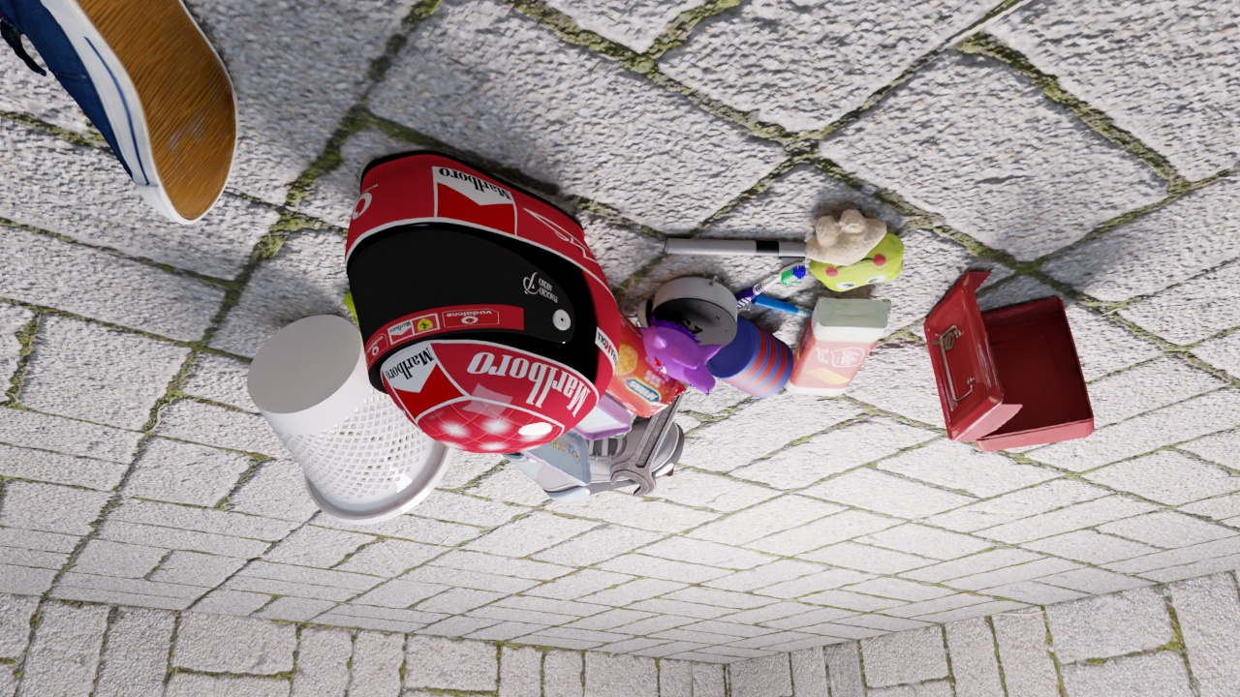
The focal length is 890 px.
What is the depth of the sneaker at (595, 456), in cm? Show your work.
Edge pixels: (509, 462), (682, 428)
Physical size parallel to the image plane ≈ 25.2 cm
Size in the image = √((682 − 509)² + (462 − 428)²) = 176 px
Distance from the camera = focal length × physical size ÷ size in the image = 890 × 25.2 ÷ 176 = 127.4 cm
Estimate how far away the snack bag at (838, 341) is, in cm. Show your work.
Edge pixels: (860, 298), (816, 395)
Physical size parallel to the image plane ≈ 12.4 cm
Size in the image = √((860 − 816)² + (395 − 298)²) = 107 px
Distance from the camera = focal length × physical size ÷ size in the image = 890 × 12.4 ÷ 107 = 103.1 cm
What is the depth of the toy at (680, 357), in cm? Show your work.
Edge pixels: (643, 342), (715, 380)
Physical size parallel to the image plane ≈ 8.6 cm
Size in the image = √((715 − 643)² + (380 − 342)²) = 81 px
Distance from the camera = focal length × physical size ÷ size in the image = 890 × 8.6 ÷ 81 = 94.5 cm
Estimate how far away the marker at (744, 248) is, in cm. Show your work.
Edge pixels: (664, 245), (804, 248)
Physical size parallel to the image plane ≈ 13.9 cm
Size in the image = √((804 − 664)² + (248 − 245)²) = 140 px
Distance from the camera = focal length × physical size ÷ size in the image = 890 × 13.9 ÷ 140 = 88.4 cm
